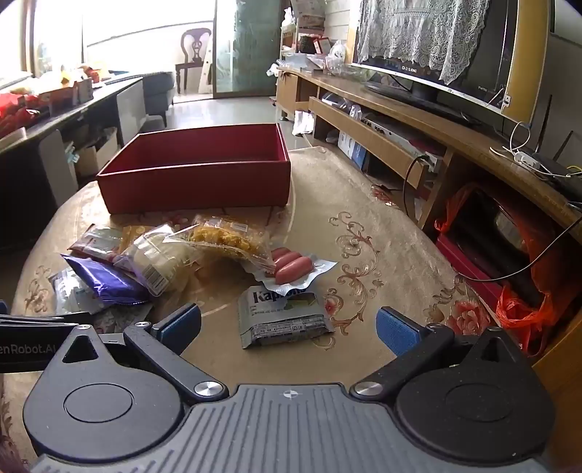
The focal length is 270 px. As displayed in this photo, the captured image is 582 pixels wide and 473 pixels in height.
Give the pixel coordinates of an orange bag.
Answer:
(524, 309)

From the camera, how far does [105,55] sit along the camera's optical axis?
225.0cm

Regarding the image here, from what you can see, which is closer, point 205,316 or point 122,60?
point 205,316

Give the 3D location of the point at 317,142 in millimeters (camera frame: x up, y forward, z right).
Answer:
(417, 1037, 108)

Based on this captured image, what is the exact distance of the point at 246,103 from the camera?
217.3 centimetres

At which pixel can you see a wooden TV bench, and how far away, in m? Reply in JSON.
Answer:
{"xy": [418, 120], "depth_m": 0.466}

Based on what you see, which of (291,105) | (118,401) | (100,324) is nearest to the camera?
(118,401)

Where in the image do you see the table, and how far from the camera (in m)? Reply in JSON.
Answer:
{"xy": [382, 262], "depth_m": 0.309}

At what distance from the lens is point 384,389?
55mm

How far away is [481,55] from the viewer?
426 millimetres

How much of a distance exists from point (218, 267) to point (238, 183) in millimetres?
120

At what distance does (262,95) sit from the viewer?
2.536 meters

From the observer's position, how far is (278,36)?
2.262 m

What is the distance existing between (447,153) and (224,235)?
18.09 inches

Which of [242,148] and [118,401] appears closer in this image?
[118,401]

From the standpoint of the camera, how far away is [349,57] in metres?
0.965

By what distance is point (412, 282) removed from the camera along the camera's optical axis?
286 mm

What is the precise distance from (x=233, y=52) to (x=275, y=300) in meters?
2.893

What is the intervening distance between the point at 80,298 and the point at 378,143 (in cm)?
64.5

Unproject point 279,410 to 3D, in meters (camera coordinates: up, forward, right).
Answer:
(-0.035, 0.049, -0.002)
